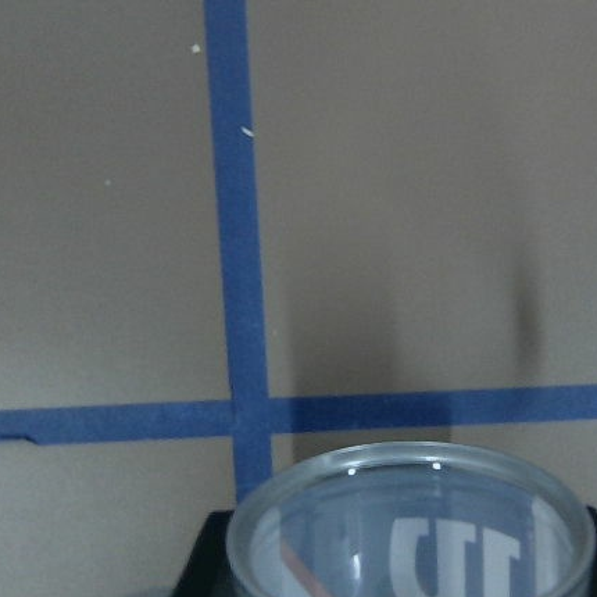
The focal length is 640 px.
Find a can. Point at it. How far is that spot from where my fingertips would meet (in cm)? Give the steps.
Where the fingertips would meet: pixel (399, 534), depth ~ 16.0 cm
Can: pixel (426, 536), depth ~ 15.6 cm
Ahead = object depth - fingertip depth = 15.6 - 16.0 = -0.4 cm
Right of the fingertips ~ 0.6 cm
Down from the fingertips ~ -0.1 cm
Distance = sqrt(ahead**2 + right**2 + down**2) = sqrt((-0.4)**2 + 0.6**2 + (-0.1)**2) = 0.7 cm
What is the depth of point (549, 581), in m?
0.141
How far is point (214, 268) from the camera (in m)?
0.164
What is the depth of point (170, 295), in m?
0.164
